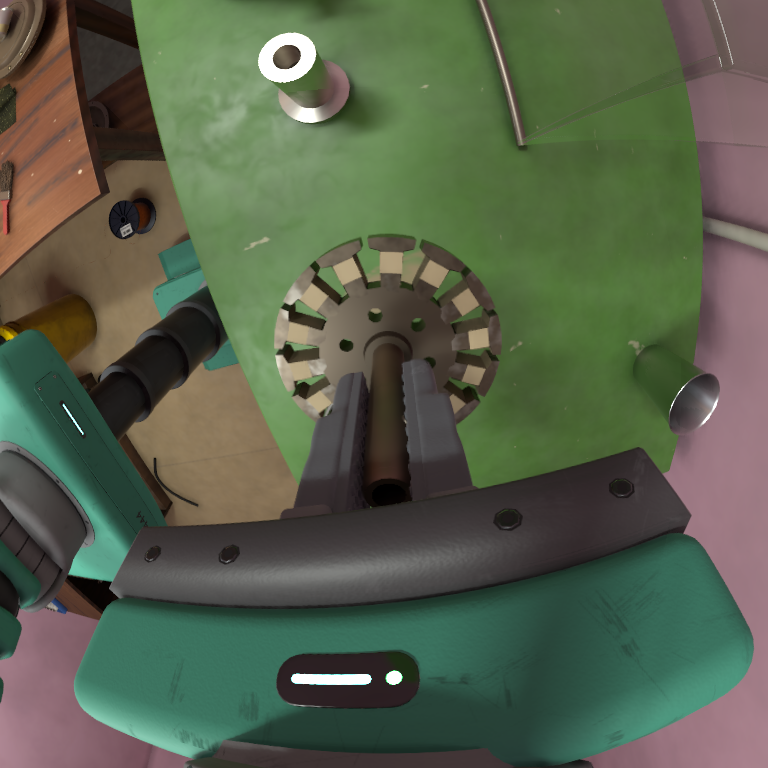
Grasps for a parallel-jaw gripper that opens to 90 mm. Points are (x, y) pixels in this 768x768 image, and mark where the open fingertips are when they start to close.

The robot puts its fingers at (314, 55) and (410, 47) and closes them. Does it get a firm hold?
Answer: No

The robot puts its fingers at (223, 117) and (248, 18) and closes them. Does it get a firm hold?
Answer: No

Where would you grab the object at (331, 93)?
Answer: [[268, 100], [337, 53]]

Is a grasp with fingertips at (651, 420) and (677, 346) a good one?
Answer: Yes

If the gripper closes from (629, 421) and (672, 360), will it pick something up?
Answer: No

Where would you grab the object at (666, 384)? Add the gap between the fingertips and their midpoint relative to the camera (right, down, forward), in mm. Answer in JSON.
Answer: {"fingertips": [[644, 412], [691, 348]], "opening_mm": 85, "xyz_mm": [292, -3, 312]}

